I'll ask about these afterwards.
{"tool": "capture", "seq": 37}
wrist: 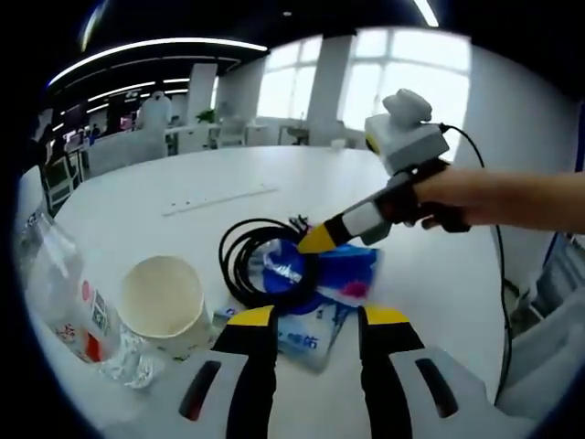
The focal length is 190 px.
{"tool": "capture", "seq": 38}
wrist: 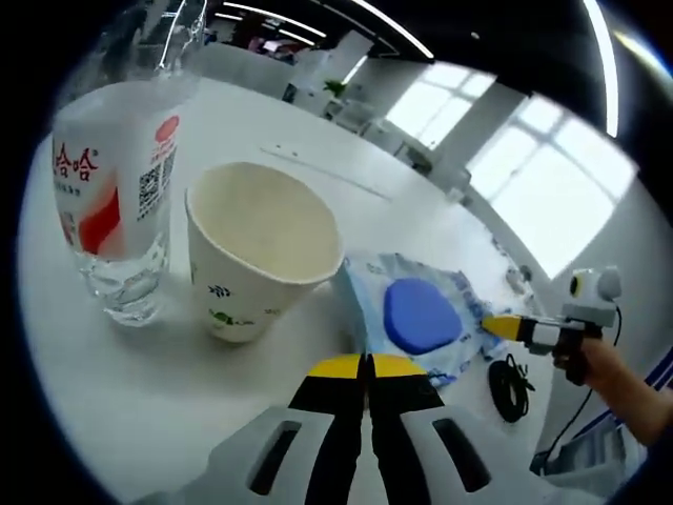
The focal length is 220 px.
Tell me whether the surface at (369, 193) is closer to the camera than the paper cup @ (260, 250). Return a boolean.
false

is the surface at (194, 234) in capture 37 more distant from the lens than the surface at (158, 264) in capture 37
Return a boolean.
true

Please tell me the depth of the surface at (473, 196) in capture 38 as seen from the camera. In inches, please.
about 91.6 inches

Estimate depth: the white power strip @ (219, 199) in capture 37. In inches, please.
about 14.8 inches

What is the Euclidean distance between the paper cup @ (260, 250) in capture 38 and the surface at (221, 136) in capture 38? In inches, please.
about 10.6 inches

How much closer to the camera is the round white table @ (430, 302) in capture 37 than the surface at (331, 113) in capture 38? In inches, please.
93.7 inches

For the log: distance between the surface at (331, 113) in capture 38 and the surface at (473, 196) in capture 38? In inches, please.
about 85.3 inches

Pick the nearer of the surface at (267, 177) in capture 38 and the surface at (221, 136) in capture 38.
the surface at (267, 177) in capture 38

